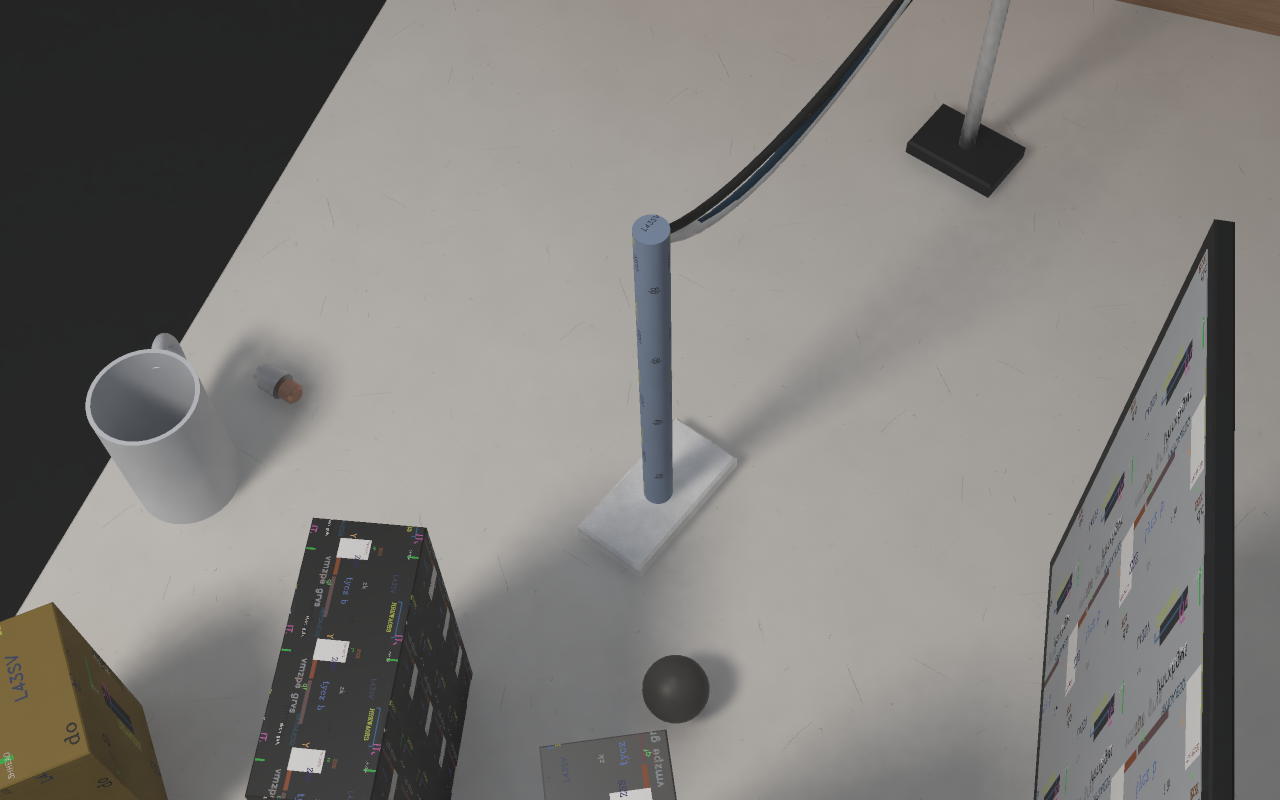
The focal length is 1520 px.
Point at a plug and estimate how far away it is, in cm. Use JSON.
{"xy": [277, 383], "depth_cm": 109.7}
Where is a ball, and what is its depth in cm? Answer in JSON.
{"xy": [675, 689], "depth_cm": 94.5}
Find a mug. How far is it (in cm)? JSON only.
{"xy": [177, 459], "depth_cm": 99.3}
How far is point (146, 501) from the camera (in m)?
1.041
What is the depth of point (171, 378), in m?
1.030
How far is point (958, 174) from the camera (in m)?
1.194
